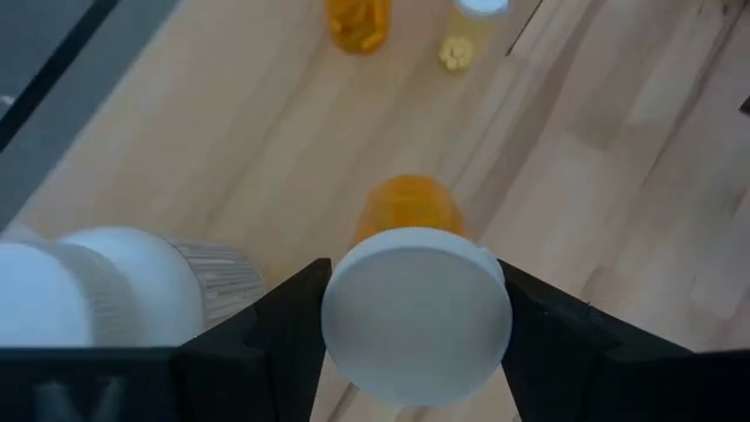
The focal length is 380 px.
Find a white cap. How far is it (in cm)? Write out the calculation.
Pixel: (417, 317)
Endpoints: (322, 316), (511, 316)
Apparent size = 511 - 322 = 189 px
Real size ≈ 4.3 cm
Distance from the camera = focal length · real size / apparent size = 380 · 4.3 / 189 = 8.6 cm
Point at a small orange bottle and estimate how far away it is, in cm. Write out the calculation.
Pixel: (363, 34)
Endpoints: (328, 26), (388, 26)
Apparent size = 388 - 328 = 60 px
Real size ≈ 3.5 cm
Distance from the camera = focal length · real size / apparent size = 380 · 3.5 / 60 = 22.2 cm
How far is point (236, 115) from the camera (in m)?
0.227
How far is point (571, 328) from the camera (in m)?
0.066
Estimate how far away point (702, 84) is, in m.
0.396
